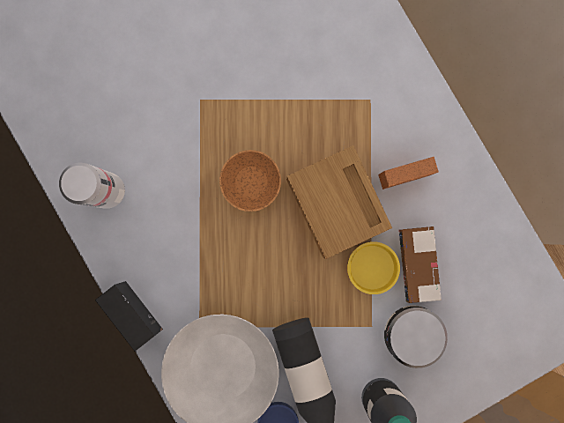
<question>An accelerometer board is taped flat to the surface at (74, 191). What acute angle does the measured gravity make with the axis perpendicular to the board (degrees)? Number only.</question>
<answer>0</answer>
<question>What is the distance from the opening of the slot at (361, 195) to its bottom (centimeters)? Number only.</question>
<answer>1.1</answer>
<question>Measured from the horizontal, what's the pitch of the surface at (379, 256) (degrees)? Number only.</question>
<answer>0</answer>
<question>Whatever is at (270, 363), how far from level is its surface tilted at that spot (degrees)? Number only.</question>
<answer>54</answer>
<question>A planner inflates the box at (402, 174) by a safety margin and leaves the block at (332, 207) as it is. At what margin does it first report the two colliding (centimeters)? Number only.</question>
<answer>2.1</answer>
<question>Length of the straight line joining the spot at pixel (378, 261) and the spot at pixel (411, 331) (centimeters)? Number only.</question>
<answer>11.0</answer>
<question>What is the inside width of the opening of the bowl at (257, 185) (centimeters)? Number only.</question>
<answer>8.2</answer>
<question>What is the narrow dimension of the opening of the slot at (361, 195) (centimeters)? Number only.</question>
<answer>1.7</answer>
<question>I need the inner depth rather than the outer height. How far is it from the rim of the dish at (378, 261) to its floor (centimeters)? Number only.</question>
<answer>1.5</answer>
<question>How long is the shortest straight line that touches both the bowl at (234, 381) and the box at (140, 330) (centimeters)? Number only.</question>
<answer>2.2</answer>
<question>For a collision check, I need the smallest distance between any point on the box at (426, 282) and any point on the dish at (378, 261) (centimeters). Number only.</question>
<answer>0.7</answer>
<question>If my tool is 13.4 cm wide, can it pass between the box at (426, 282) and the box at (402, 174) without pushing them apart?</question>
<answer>no</answer>
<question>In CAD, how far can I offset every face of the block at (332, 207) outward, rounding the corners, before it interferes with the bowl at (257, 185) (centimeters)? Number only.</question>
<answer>0.8</answer>
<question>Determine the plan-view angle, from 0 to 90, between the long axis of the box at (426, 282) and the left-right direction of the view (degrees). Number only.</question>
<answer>85</answer>
